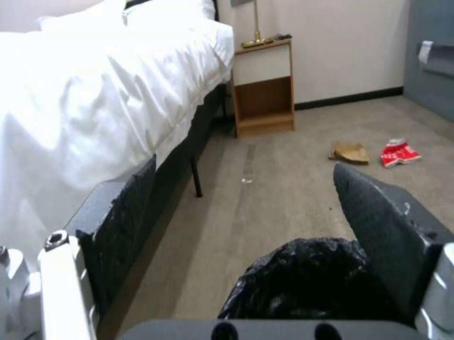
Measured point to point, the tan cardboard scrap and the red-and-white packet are 0.200m apart.
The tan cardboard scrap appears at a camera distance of 1.092m.
